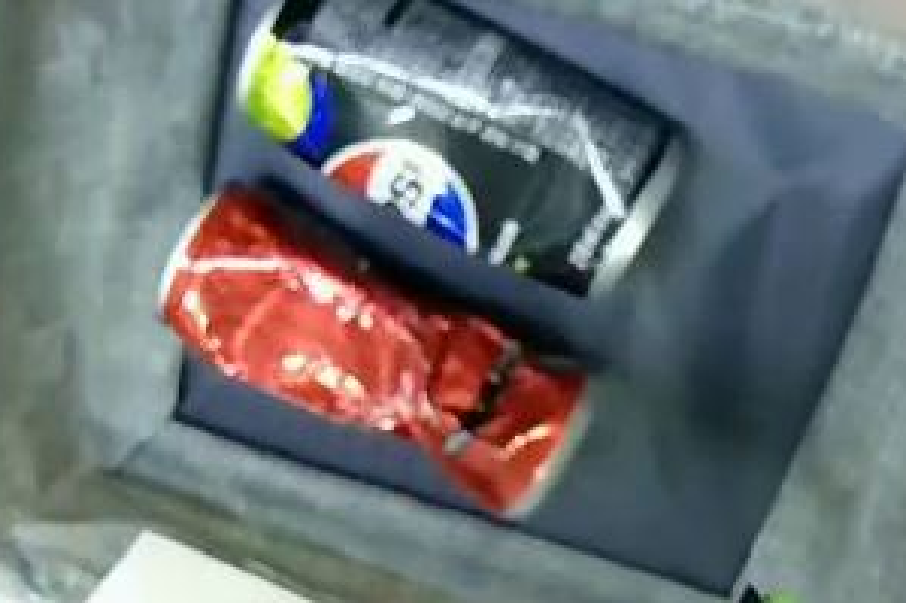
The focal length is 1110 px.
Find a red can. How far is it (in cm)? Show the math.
Location: (368, 349)
Endpoints: (180, 248), (560, 462)
Span in pixels = sqrt((560 - 180)^2 + (462 - 248)^2) = 436 px
True span: about 12.7 cm
Distance = focal length * true span / span in pixels = 1110 * 12.7 / 436 = 32.3 cm
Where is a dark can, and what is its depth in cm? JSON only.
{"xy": [474, 137], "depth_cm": 29.2}
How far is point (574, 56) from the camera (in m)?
0.31
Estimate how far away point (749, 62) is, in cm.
29.0
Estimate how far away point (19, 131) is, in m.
0.29
